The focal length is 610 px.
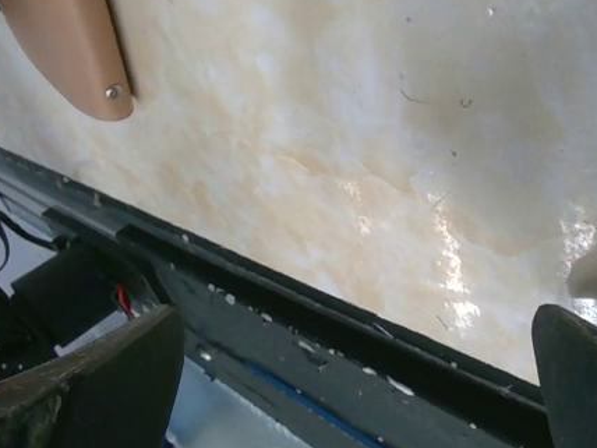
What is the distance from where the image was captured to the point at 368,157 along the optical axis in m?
0.17

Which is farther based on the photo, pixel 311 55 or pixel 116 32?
pixel 116 32

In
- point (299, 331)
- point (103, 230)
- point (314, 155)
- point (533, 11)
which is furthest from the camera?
point (103, 230)

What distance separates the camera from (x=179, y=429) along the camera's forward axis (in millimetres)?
797

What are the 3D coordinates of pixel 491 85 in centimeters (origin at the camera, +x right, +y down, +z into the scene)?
(4.1, -2.9, 12.4)

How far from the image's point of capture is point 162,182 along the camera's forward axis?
31.1 cm

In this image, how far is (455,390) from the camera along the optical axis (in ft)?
0.74

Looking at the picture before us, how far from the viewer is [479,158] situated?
139 mm

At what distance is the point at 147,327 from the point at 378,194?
3.12 inches

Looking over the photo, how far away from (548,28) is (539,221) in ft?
0.15

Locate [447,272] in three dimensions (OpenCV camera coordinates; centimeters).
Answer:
(4.4, 1.5, 17.6)

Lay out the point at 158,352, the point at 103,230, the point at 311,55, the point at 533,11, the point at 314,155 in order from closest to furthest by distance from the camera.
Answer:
the point at 533,11 → the point at 158,352 → the point at 311,55 → the point at 314,155 → the point at 103,230

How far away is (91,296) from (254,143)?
0.994 feet

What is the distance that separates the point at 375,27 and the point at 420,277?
3.19 inches

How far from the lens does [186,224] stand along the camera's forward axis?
32.4cm

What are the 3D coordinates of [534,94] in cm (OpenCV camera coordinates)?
(4.8, -2.6, 11.7)

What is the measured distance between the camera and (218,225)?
0.951 feet

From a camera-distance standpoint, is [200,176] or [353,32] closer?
[353,32]

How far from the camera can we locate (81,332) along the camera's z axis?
18.82 inches

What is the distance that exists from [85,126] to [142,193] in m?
0.05

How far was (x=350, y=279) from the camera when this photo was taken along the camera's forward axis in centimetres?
22.3

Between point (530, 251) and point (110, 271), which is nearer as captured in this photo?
point (530, 251)
